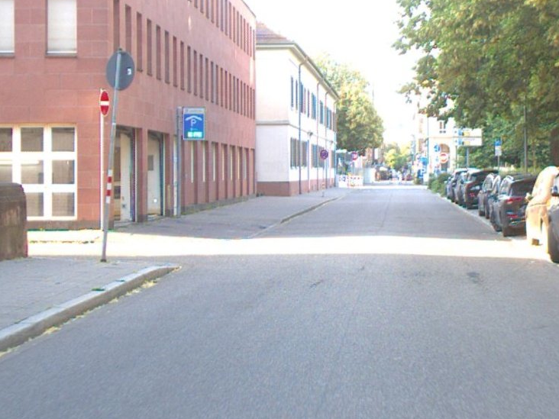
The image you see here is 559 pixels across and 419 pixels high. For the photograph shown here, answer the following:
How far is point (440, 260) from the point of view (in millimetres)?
21510

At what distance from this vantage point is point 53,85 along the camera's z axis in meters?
30.1

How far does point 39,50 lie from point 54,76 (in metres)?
0.71

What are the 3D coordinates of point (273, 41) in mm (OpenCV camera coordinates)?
(-321, -9126, 70287)

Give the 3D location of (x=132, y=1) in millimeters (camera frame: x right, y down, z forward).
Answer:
(-3876, -5266, 32891)

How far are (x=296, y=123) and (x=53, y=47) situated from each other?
45.2m

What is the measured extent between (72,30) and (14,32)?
1420mm

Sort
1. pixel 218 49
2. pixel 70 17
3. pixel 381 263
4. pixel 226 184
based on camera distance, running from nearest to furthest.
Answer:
pixel 381 263 < pixel 70 17 < pixel 218 49 < pixel 226 184

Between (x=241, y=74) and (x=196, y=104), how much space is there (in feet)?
47.8

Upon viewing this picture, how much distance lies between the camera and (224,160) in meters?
53.9

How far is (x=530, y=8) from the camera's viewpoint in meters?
32.8

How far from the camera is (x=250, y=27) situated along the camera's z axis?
63.4 m

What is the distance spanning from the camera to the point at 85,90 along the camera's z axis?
30.1m

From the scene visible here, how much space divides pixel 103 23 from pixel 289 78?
41045 millimetres

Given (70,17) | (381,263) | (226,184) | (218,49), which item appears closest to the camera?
(381,263)

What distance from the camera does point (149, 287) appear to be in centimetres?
1763

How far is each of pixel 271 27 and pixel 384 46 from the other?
2361 centimetres

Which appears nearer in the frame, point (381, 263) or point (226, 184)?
point (381, 263)

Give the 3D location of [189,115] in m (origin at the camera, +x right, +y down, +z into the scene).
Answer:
(-2.81, -2.83, 39.20)

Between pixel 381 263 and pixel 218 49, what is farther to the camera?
pixel 218 49

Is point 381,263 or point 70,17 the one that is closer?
point 381,263

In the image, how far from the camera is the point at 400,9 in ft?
157

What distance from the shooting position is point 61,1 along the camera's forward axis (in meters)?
30.2
